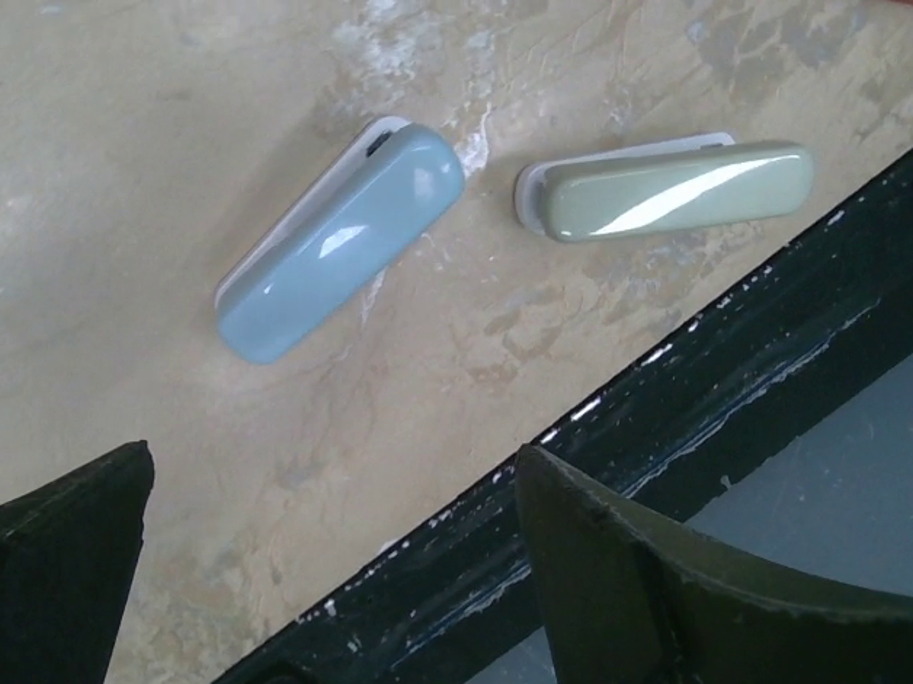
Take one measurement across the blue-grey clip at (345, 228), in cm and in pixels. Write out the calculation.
True span ≈ 10.2 cm
Edges: (229, 345), (440, 135)
Span in the image = √((440 − 229)² + (345 − 135)²) = 298 px
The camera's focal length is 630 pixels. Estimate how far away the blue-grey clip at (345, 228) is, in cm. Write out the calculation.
Depth = focal length × true span ÷ span in the image = 630 × 10.2 ÷ 298 = 21.6 cm
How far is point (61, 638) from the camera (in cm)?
10.2
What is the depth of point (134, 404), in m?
0.261
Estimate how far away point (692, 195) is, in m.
0.235
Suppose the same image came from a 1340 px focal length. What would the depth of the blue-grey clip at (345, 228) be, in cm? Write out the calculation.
Depth = focal length × true span ÷ span in the image = 1340 × 10.2 ÷ 298 = 45.9 cm
